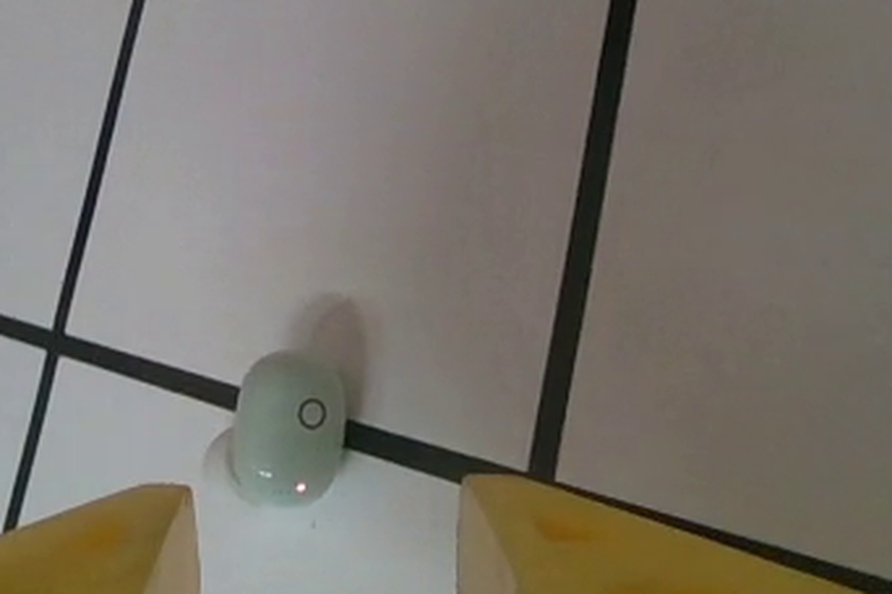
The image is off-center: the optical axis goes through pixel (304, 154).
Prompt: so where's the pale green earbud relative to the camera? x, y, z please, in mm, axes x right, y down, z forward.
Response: (-2, 39, 144)

